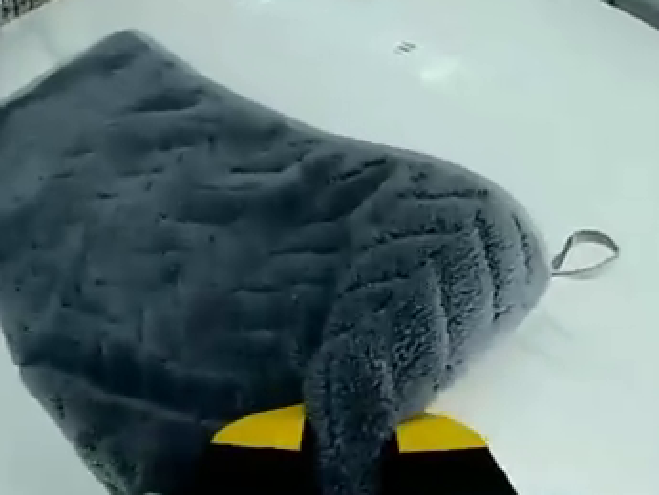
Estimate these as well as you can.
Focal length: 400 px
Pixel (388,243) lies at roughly 11.7 centimetres from the camera.
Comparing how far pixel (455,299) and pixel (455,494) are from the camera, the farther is pixel (455,299).
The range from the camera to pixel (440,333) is 9.8 centimetres.
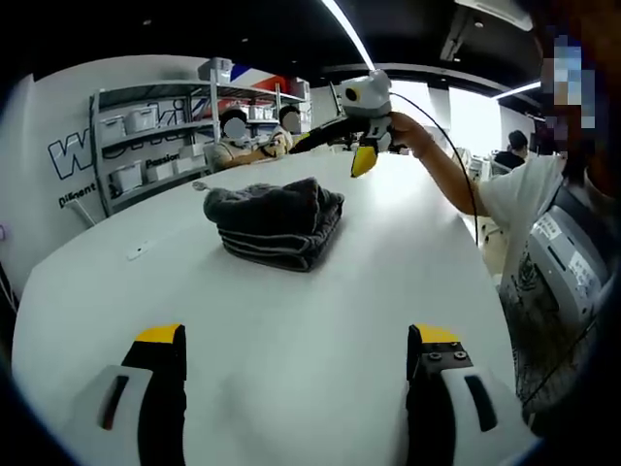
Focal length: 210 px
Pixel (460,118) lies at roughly 335.8 centimetres from the camera.
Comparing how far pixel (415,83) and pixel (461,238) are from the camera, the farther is pixel (415,83).
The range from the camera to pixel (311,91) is 463.9 centimetres.
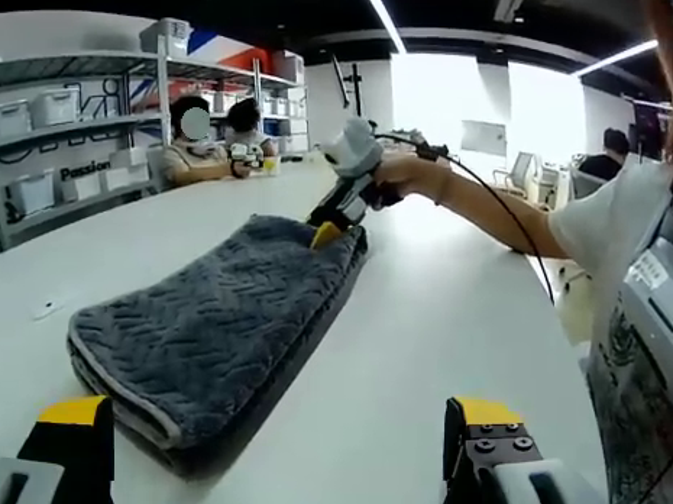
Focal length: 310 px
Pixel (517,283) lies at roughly 35.1 centimetres from the camera.
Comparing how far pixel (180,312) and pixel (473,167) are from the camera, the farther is pixel (473,167).
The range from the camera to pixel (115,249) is 47.4 centimetres.
